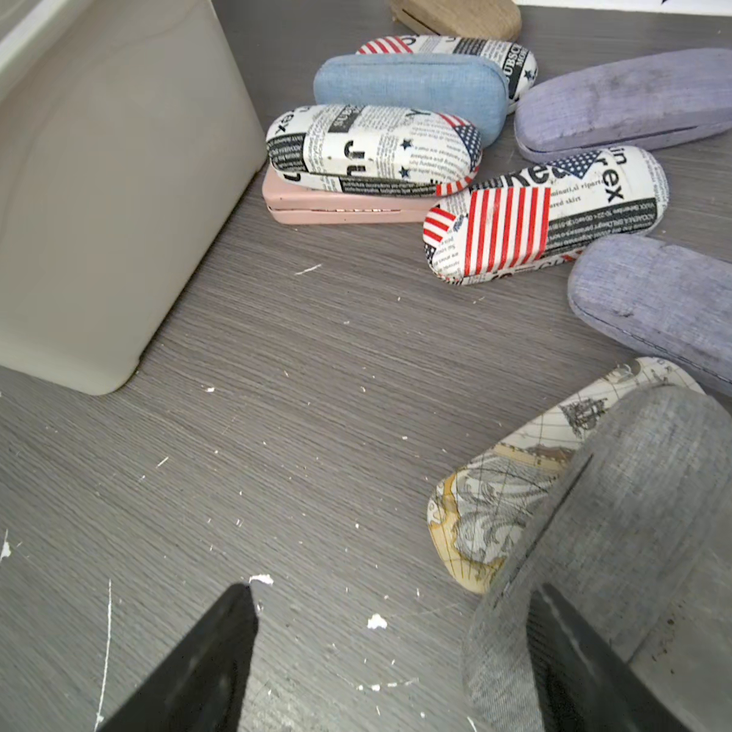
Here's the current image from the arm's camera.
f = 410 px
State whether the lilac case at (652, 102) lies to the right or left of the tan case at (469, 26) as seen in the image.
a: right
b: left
a
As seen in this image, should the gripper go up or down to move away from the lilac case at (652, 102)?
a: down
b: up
a
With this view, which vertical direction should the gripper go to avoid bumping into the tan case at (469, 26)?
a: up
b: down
b
